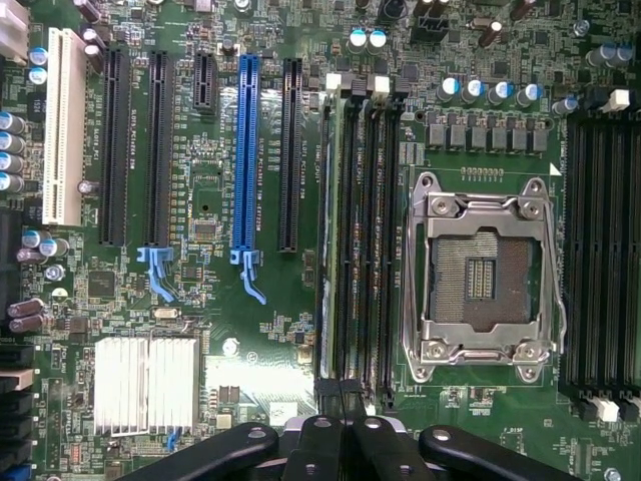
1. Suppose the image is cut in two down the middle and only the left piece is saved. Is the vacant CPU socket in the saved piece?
no
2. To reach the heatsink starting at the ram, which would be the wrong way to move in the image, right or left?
right
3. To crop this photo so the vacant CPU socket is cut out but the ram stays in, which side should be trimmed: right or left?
right
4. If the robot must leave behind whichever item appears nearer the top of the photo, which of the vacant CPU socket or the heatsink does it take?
the heatsink
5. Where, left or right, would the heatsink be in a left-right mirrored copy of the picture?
right
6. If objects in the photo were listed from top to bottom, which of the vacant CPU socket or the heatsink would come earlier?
the vacant CPU socket
